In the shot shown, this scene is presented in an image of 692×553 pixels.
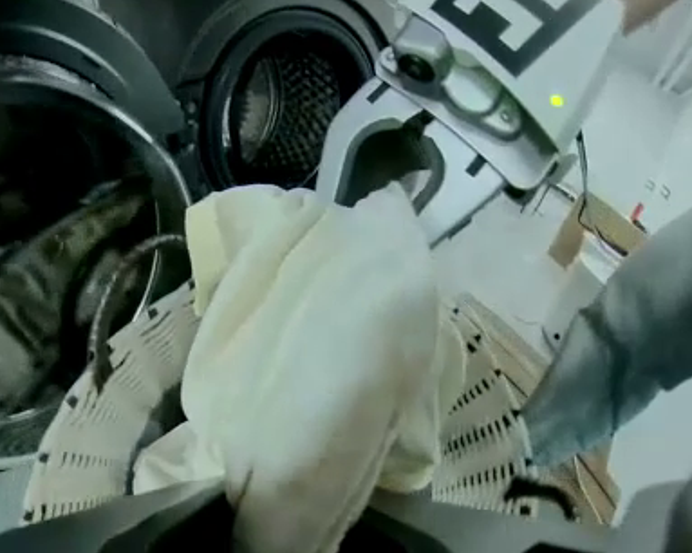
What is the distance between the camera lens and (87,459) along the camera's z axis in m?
0.108

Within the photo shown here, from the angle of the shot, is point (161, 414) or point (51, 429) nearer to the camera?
point (51, 429)

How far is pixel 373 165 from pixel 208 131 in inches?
10.90

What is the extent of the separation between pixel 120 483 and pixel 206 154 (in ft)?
1.398

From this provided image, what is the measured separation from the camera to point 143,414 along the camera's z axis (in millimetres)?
195

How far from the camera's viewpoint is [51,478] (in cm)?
7.1

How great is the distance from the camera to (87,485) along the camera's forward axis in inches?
4.02

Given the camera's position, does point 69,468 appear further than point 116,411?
No

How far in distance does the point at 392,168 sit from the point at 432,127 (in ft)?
0.126

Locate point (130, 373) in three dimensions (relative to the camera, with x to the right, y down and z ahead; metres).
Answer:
(-0.172, 0.074, 0.163)

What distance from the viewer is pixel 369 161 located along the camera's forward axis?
0.607 ft

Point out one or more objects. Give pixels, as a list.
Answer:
- cloth (306,362)

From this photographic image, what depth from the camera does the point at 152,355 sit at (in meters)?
0.186

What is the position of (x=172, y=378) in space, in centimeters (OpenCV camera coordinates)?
(-18.3, 10.6, 23.5)

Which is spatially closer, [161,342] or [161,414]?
[161,342]

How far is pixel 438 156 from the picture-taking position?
15.7 cm

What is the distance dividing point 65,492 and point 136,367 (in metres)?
0.115

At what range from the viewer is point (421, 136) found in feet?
0.525
